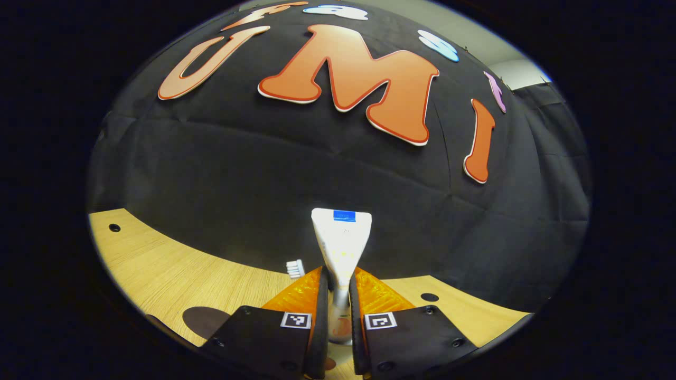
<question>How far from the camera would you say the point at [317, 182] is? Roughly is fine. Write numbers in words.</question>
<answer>thirty centimetres</answer>
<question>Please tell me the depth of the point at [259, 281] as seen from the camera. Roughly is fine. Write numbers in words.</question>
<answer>twenty-nine centimetres</answer>
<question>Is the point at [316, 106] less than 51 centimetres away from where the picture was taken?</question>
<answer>yes</answer>
